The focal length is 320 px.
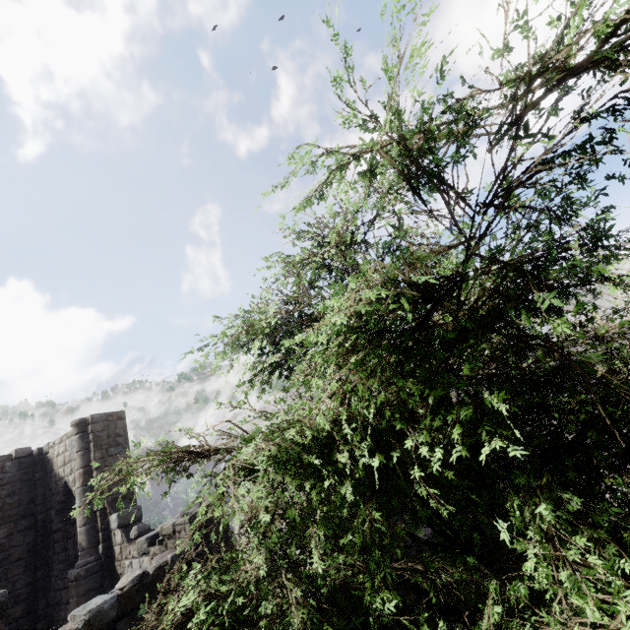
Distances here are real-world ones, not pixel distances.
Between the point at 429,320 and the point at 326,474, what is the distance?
184 cm

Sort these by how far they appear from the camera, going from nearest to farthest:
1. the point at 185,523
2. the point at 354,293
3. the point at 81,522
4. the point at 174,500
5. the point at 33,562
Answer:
the point at 354,293 < the point at 185,523 < the point at 81,522 < the point at 33,562 < the point at 174,500

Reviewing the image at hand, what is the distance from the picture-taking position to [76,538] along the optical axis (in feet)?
42.2

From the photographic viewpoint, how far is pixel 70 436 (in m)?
13.0

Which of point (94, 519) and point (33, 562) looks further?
point (33, 562)

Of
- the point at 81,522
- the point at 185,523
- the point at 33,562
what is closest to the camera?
the point at 185,523

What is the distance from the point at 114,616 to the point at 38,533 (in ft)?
31.0

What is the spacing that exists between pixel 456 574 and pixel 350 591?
5.39 feet

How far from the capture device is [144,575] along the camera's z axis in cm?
756

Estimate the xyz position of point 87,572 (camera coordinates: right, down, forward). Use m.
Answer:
(-7.30, 8.24, 10.09)

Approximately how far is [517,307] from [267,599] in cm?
497

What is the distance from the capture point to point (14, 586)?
1191cm

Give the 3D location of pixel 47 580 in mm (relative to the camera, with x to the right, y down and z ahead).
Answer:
(-10466, 10389, 12336)

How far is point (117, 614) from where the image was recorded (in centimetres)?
685

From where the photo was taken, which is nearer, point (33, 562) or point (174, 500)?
point (33, 562)

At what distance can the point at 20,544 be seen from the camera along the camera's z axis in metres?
12.5

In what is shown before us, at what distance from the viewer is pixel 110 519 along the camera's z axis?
1081cm

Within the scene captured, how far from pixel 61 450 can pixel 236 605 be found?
12.9 meters

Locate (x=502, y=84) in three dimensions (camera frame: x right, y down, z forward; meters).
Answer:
(1.02, -1.26, 1.72)

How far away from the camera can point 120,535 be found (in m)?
10.5

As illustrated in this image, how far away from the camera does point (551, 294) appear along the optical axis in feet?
5.33

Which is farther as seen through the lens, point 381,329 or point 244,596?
point 244,596

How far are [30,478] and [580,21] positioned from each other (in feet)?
65.2
